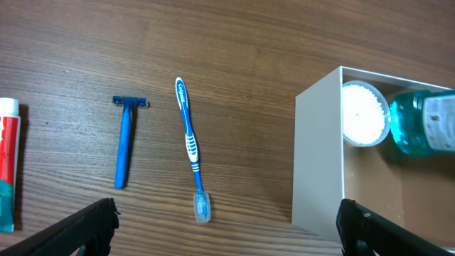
### In standard pixel coordinates, does the red-and-white toothpaste tube have a larger x-coordinate than the bottle near (422,109)?
(A) no
(B) yes
(A)

### To tap the red-and-white toothpaste tube on the edge farthest from the gripper, which edge should the gripper aim for, left or right as seen by the camera?
(A) left
(B) right
(A)

